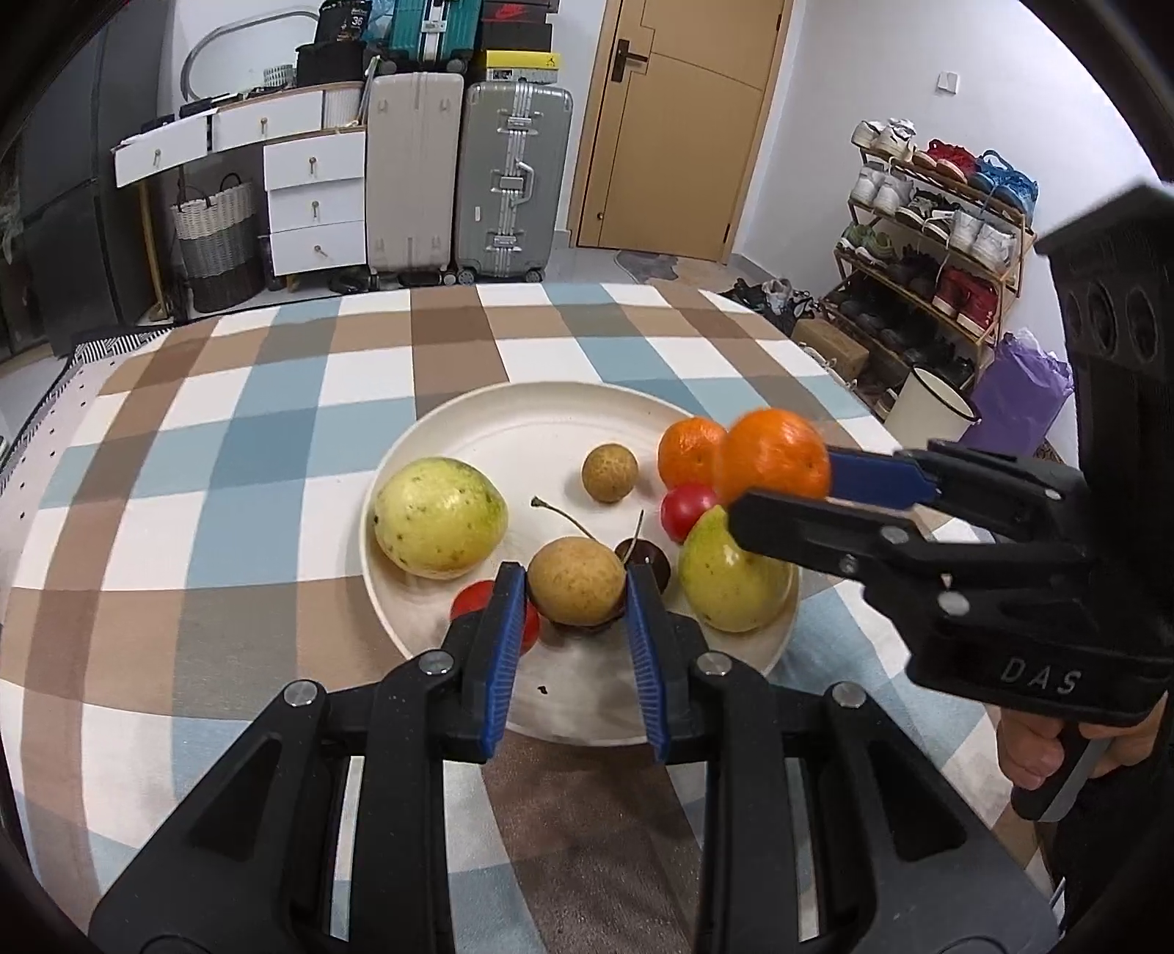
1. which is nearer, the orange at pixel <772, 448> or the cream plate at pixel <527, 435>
the orange
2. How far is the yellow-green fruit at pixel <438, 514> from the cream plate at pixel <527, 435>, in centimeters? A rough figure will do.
~11 centimeters
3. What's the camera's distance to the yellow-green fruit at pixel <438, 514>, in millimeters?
~158 millimeters
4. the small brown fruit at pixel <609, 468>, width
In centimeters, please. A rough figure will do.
~3 centimeters
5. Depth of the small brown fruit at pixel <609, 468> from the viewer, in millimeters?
~220 millimeters
